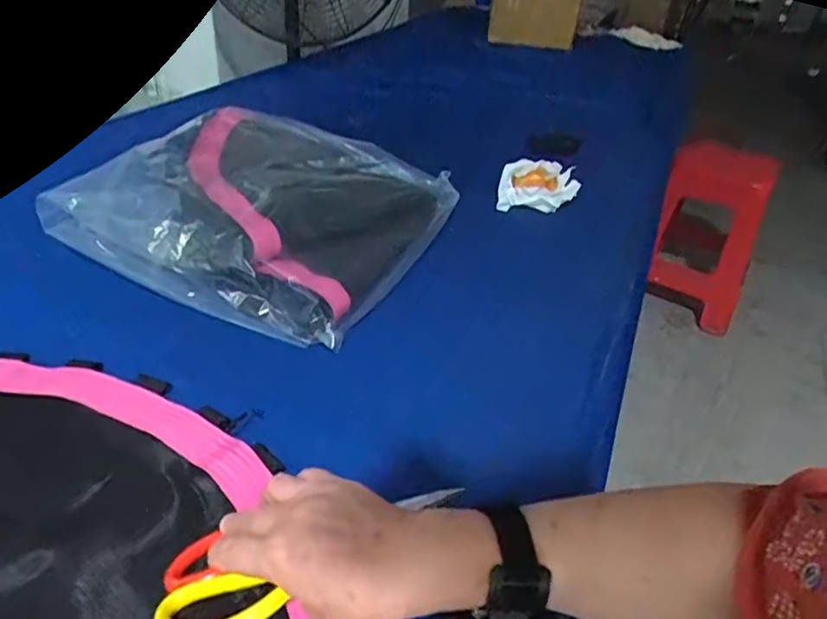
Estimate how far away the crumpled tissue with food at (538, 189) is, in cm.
97.7
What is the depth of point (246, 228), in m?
0.730
